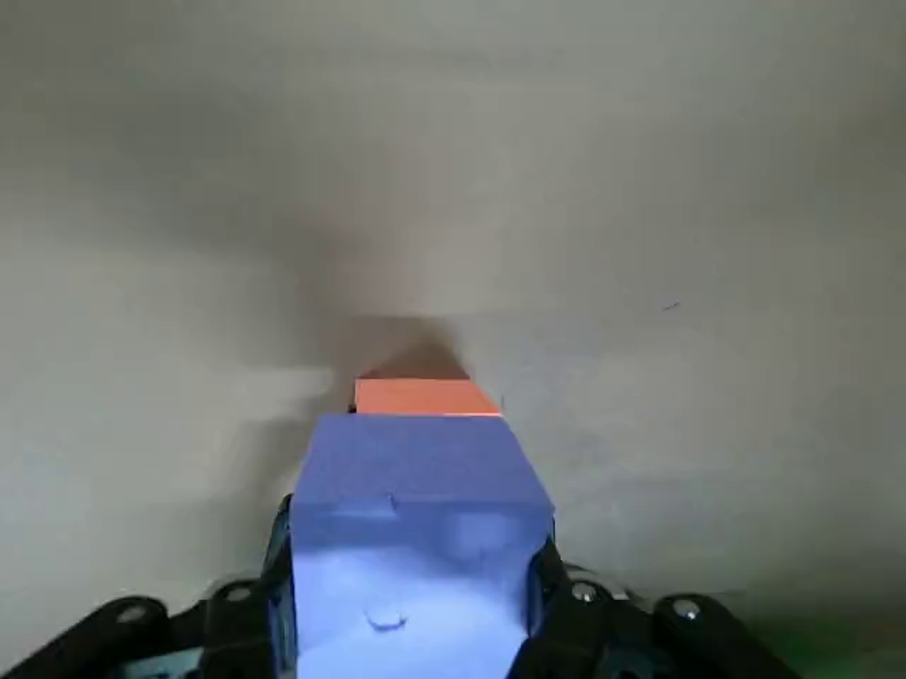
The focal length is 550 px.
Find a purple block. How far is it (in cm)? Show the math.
Pixel: (422, 515)
Endpoints: (293, 546), (540, 546)
Apparent size = 540 − 293 = 247 px
Real size ≈ 5.6 cm
Depth = focal length × real size ÷ apparent size = 550 × 5.6 ÷ 247 = 12.5 cm
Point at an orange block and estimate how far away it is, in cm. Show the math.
Pixel: (391, 395)
Endpoints: (356, 396), (486, 396)
Apparent size = 486 − 356 = 130 px
Real size ≈ 6.1 cm
Depth = focal length × real size ÷ apparent size = 550 × 6.1 ÷ 130 = 25.8 cm
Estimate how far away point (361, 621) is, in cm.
12.6
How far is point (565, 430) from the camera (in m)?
0.30
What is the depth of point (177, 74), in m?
0.24
